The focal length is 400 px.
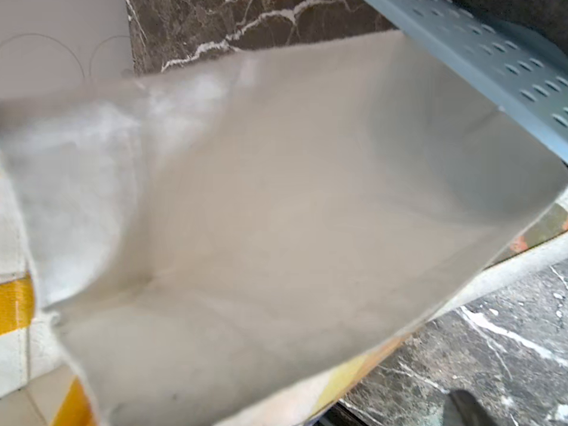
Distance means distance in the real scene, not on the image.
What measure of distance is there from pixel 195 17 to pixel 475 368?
40.3 centimetres

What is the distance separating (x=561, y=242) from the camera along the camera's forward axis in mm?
203

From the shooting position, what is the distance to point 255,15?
0.354m

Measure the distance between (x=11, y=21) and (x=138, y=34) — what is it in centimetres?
14.8

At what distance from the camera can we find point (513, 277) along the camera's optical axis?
0.764 feet

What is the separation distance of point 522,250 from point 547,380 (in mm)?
85

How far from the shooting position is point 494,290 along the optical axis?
247 millimetres

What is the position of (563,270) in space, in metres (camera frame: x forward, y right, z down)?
(0.213, 0.159, 0.031)

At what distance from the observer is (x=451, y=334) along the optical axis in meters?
0.281

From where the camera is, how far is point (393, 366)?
332 mm

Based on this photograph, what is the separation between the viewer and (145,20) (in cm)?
50.8

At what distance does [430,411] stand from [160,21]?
474 mm

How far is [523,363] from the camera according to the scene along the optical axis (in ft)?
0.806

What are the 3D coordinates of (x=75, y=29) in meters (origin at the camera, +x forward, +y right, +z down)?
(0.567, -0.280, -0.236)

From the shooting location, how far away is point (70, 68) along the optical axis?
1.890 ft

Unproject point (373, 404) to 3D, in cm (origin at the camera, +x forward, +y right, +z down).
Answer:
(36.4, 8.3, 16.0)
